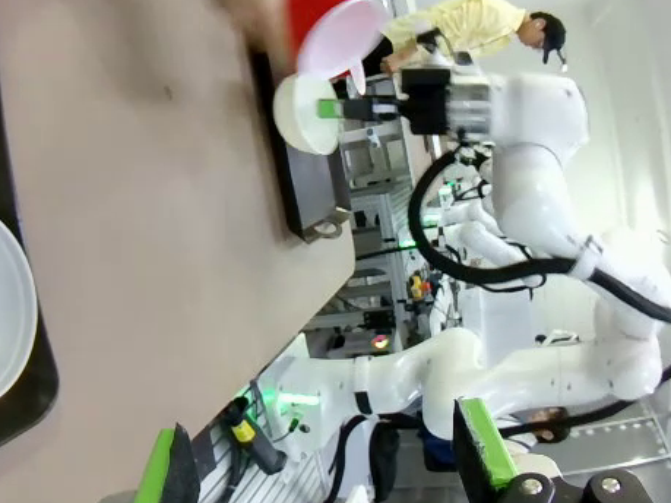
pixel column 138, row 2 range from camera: 536 mm
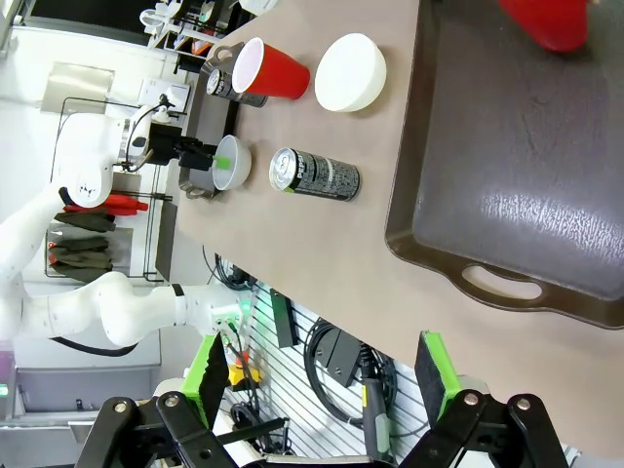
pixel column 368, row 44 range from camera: 394 mm
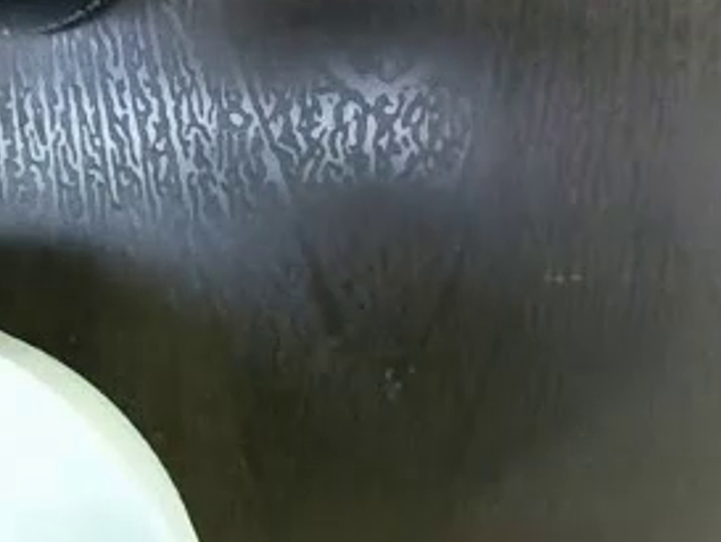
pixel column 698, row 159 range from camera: 192 mm
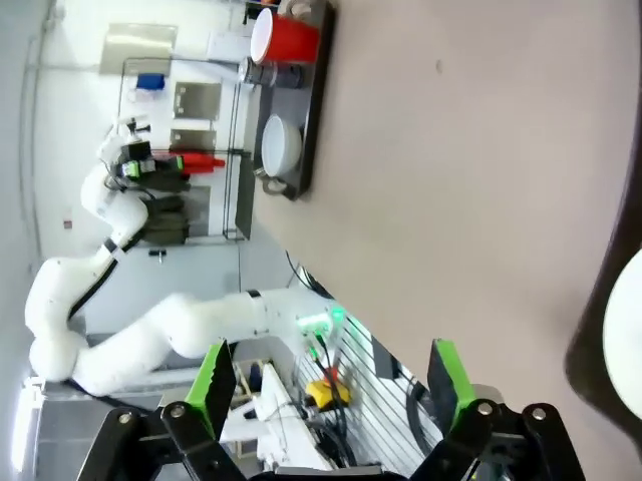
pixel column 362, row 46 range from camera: 474 mm
